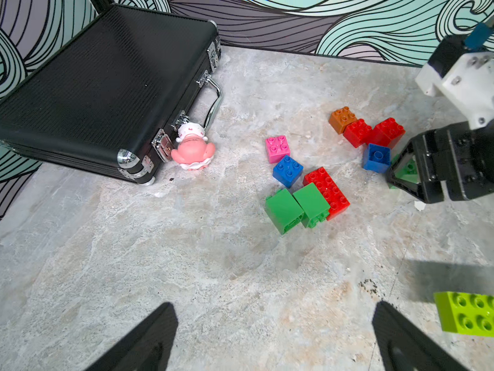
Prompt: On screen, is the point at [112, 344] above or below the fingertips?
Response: below

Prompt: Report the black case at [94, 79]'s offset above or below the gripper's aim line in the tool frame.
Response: 8.5 cm up

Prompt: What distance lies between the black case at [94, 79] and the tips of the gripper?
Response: 38.0 cm

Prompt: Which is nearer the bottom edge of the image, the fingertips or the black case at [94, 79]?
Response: the fingertips

